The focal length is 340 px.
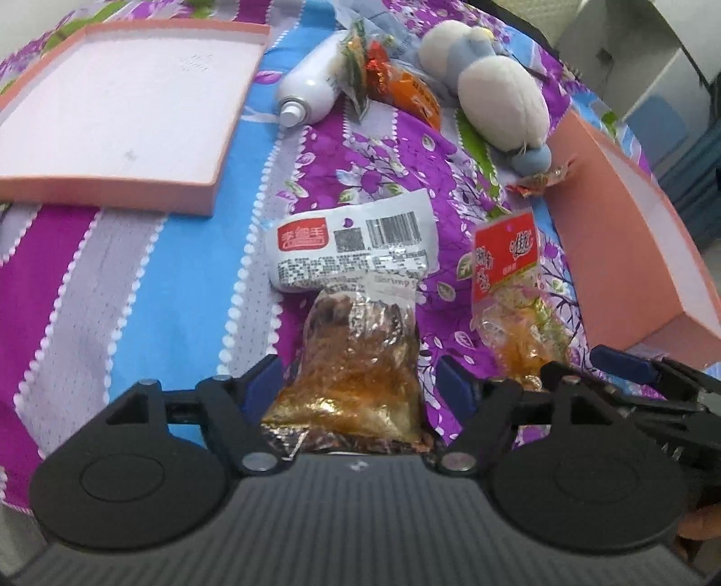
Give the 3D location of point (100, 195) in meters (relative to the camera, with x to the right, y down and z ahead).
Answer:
(-0.182, -0.061, 0.178)

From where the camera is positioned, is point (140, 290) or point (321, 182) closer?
point (140, 290)

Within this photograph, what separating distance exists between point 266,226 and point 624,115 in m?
2.178

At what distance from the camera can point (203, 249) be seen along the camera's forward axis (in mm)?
202

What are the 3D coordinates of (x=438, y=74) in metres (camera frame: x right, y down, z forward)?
(0.113, -0.298, 0.407)

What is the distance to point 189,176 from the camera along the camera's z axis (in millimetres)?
230

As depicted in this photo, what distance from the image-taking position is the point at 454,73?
1.268 feet

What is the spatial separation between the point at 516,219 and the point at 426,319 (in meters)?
0.101

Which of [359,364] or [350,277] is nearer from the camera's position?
[359,364]

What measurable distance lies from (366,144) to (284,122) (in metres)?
0.083

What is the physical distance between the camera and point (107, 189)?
17.6cm

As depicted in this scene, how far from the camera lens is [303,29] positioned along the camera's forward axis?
0.433 metres

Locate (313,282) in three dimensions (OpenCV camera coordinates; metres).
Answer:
(-0.026, 0.000, 0.185)

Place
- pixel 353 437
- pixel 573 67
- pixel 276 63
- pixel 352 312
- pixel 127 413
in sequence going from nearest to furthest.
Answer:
pixel 127 413 < pixel 353 437 < pixel 352 312 < pixel 276 63 < pixel 573 67

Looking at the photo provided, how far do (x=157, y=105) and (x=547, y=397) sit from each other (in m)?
0.378

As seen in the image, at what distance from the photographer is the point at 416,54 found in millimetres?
425

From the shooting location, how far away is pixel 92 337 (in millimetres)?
145

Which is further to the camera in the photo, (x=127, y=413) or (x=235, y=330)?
(x=235, y=330)

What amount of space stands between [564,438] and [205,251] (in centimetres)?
21.1

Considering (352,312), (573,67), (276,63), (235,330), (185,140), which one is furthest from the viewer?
(573,67)

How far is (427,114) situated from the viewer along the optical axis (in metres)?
0.375

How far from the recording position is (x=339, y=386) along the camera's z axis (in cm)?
13.8

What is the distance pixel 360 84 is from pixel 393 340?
287 millimetres
